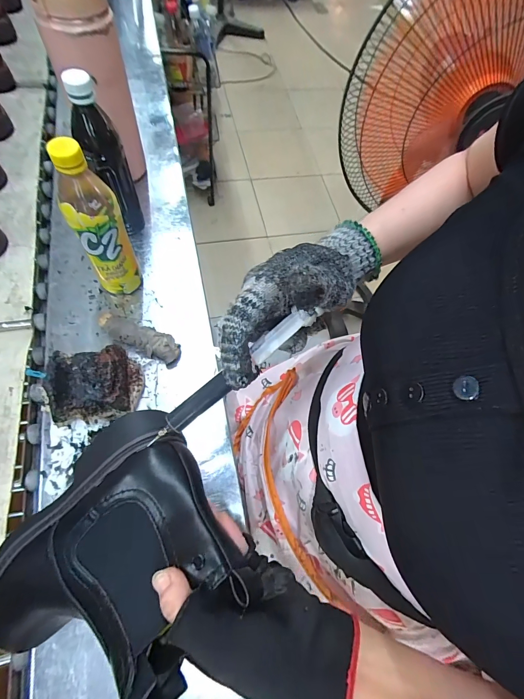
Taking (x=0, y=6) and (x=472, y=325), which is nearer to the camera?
(x=472, y=325)

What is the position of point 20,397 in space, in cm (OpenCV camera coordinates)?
(-33.5, 6.6, 44.9)

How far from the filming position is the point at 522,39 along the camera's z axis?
1.613 ft

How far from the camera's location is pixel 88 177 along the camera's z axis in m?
0.359

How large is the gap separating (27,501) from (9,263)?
375 millimetres

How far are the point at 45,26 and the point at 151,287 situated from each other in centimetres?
33.2

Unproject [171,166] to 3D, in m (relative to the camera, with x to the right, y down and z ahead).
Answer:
(-0.175, -0.352, 0.622)

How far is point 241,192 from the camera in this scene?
163.8 centimetres

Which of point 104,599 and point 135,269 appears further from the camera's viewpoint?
point 135,269

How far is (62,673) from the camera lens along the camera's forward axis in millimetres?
314

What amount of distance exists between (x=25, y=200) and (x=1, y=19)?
536 millimetres

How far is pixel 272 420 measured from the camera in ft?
1.230

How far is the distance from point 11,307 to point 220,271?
1.244 metres

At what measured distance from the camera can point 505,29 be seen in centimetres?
47.9

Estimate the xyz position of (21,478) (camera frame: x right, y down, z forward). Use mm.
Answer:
(-303, 162, 408)

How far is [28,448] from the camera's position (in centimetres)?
42.5

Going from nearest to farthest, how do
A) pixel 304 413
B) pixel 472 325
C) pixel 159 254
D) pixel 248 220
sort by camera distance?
pixel 472 325, pixel 304 413, pixel 159 254, pixel 248 220

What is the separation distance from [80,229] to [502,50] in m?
0.683

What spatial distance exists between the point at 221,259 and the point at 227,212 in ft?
0.740

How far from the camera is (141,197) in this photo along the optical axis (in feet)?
1.921

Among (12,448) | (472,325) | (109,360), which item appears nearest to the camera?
(472,325)

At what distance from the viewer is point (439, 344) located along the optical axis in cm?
16.2

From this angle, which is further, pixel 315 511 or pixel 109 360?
pixel 109 360
